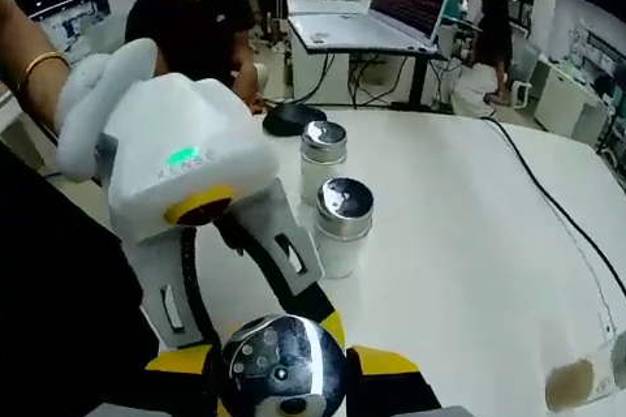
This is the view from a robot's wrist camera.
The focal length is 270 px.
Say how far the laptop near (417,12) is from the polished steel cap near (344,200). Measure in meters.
0.515
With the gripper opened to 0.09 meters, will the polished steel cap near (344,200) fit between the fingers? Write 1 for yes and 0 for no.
1
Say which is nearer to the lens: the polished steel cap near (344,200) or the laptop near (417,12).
polished steel cap
